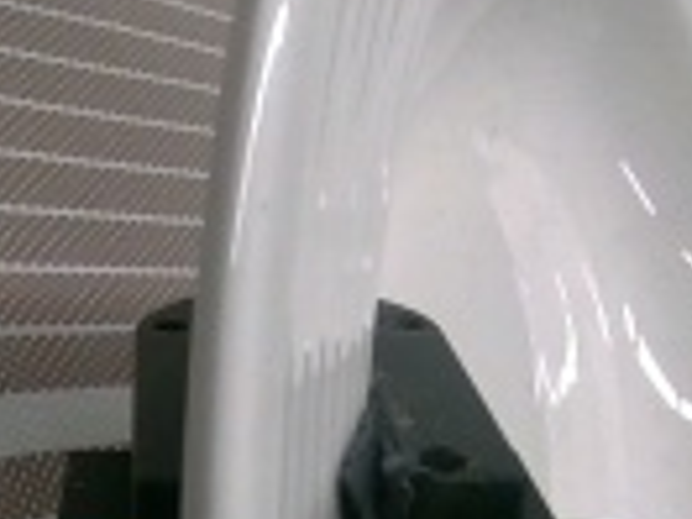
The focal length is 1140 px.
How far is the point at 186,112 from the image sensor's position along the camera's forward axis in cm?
27.9

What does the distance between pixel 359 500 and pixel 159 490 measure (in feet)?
0.05

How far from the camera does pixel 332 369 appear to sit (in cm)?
8.2

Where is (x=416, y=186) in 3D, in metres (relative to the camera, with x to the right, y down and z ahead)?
(0.009, -0.010, 0.165)

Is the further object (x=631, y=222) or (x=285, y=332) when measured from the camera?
(x=631, y=222)

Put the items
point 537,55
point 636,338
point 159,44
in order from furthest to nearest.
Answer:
point 159,44 > point 636,338 > point 537,55

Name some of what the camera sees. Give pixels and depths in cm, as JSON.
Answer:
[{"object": "plate", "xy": [521, 144], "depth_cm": 18.4}]

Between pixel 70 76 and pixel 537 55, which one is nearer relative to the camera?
pixel 537 55

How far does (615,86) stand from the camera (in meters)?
0.19

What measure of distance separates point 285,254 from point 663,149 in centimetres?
13.6

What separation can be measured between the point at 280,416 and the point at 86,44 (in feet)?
0.68

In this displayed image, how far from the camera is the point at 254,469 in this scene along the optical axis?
0.228 feet

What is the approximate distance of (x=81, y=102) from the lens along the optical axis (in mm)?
249

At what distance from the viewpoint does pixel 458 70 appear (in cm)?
17.0

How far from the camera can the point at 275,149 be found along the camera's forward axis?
0.07 m

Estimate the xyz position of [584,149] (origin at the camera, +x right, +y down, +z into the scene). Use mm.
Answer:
(37, -17, 192)

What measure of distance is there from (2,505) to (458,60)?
0.10 m

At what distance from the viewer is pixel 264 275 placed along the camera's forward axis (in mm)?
72
